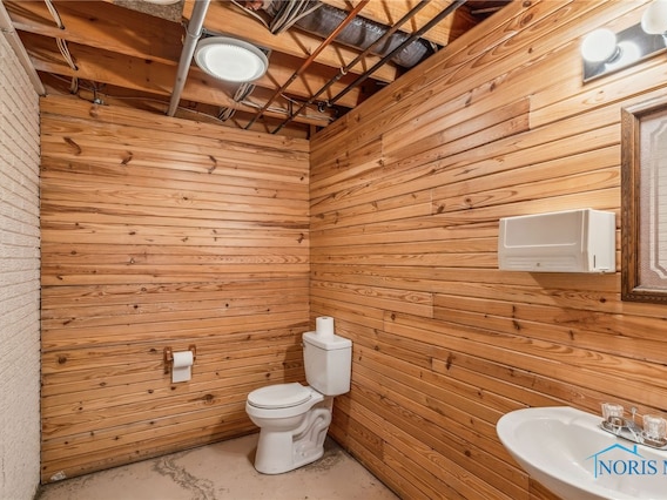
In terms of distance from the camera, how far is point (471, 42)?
1.85m

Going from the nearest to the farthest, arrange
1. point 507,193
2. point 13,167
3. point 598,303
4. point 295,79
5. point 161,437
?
point 598,303 < point 507,193 < point 13,167 < point 295,79 < point 161,437

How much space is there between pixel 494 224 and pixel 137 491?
2644mm

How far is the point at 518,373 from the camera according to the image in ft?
5.24

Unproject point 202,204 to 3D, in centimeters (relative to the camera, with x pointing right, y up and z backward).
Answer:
(-101, 35, -297)

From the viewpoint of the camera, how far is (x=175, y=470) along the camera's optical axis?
2636mm

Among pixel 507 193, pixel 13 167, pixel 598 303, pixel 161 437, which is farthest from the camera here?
pixel 161 437

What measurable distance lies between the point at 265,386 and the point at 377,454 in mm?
1024

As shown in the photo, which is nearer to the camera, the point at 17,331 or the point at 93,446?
the point at 17,331

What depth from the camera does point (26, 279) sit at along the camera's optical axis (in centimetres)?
218

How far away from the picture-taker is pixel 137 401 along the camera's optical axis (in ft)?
9.09

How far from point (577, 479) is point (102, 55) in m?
3.03

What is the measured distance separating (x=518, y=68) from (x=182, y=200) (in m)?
2.36

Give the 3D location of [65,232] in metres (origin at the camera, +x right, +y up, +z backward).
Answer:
(-1.78, 0.11, -2.58)

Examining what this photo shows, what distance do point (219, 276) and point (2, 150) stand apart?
1.53 meters

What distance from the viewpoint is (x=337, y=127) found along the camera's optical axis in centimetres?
295

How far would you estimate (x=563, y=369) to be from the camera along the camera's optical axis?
1.44m

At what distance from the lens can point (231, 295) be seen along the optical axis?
3.07m

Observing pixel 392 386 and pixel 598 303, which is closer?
pixel 598 303

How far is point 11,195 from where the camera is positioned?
1908mm

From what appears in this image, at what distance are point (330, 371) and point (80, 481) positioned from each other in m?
1.77

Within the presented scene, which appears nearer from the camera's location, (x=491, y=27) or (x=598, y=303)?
(x=598, y=303)

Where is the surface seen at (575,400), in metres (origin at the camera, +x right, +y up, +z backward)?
(0.90, -0.56, -1.40)
